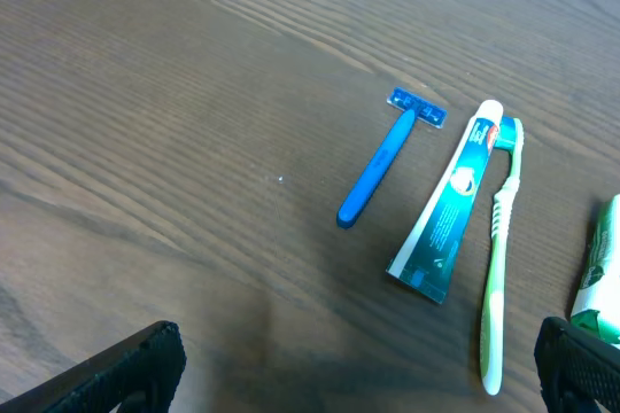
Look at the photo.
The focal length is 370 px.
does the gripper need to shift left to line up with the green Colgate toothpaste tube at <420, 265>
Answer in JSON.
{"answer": false}
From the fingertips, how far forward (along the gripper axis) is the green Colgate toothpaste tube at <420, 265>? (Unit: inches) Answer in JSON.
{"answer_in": 3.7}
